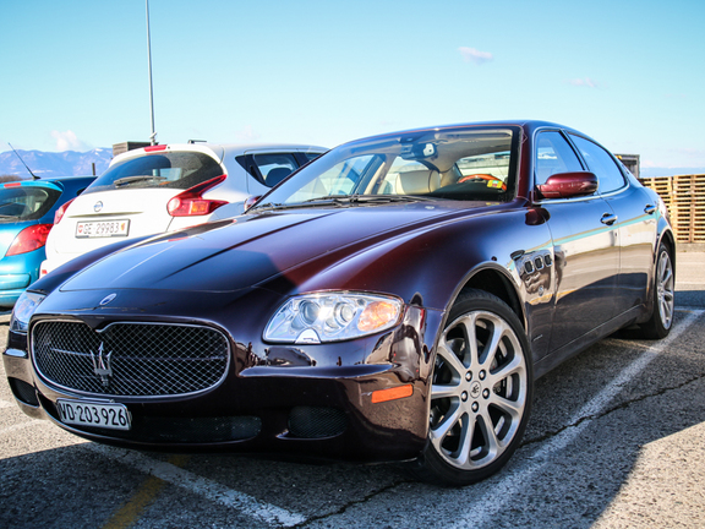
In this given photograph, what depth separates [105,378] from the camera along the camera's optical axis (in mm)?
2348

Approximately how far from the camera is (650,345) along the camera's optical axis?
4.85 meters

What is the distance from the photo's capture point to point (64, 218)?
5.79m

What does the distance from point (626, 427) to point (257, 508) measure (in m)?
1.77

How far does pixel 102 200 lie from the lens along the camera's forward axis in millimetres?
5649

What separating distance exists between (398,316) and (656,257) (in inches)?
129

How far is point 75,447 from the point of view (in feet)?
10.1

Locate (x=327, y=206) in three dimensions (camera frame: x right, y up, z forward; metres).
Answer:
(-0.13, 0.30, 3.43)

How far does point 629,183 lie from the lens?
4765 millimetres

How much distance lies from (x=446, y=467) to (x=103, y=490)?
1.31 metres

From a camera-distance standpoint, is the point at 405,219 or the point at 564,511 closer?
the point at 564,511

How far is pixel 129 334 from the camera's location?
2.32m

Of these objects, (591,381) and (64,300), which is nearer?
(64,300)

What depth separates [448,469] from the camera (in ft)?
7.84

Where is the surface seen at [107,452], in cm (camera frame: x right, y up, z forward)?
(-110, -84, 300)

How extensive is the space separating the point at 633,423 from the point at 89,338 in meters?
2.45

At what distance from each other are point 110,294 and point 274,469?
96 centimetres

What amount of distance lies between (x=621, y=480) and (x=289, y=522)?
49.1 inches

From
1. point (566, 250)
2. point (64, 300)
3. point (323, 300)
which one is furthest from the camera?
point (566, 250)

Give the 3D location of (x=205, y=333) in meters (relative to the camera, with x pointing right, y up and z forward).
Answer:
(-0.49, -0.23, 2.23)

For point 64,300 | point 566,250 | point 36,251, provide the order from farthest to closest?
point 36,251, point 566,250, point 64,300

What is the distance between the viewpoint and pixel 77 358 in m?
2.45
